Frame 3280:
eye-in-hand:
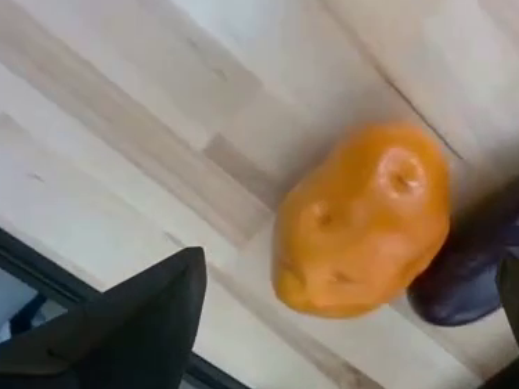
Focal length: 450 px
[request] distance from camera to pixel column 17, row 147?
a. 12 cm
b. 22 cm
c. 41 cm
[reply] b
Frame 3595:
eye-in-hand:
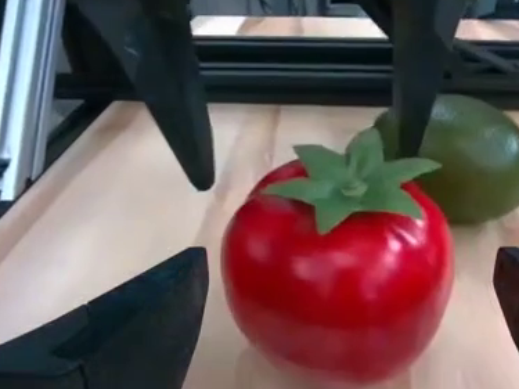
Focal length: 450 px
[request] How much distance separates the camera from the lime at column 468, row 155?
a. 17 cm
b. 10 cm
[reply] a
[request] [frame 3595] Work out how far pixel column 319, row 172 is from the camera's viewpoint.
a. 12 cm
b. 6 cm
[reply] a
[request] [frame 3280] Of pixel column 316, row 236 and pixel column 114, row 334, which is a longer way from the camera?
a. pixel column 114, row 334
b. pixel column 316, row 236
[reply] b
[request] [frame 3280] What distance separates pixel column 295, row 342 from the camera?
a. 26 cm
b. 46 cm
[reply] a
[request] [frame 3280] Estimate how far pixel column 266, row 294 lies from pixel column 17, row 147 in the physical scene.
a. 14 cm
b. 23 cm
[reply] a
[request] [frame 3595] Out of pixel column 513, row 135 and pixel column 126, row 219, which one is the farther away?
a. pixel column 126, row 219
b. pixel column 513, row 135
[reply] a
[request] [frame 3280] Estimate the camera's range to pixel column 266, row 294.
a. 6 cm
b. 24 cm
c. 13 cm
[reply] b
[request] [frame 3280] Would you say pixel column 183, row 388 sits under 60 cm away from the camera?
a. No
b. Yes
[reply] b
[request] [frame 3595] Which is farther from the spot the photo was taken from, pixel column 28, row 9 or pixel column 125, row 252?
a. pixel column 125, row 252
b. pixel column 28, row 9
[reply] b
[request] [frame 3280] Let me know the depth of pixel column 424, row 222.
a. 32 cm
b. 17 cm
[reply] b
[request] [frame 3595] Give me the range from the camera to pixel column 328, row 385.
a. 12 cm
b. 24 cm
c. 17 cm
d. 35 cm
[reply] a
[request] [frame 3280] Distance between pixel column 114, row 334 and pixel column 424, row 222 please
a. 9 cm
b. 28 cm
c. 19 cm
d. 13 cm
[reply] d
